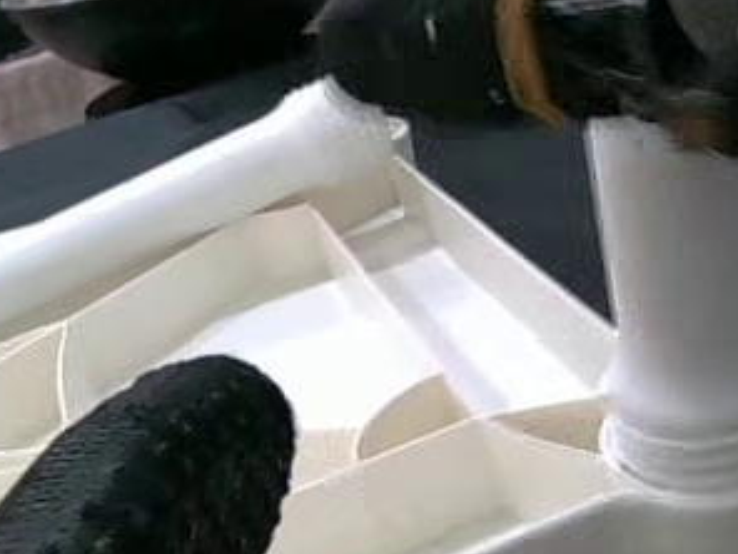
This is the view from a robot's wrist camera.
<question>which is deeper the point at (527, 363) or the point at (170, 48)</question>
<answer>The point at (170, 48).</answer>
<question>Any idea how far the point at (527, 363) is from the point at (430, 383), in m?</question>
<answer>0.059 m.</answer>
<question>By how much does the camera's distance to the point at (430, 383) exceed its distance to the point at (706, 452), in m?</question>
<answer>0.081 m.</answer>
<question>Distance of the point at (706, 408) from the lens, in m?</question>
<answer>0.233 m.</answer>
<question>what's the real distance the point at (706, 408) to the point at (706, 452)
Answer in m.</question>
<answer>0.011 m.</answer>
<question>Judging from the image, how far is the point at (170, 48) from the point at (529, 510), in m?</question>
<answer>0.698 m.</answer>
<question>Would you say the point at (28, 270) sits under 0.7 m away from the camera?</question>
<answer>Yes.</answer>
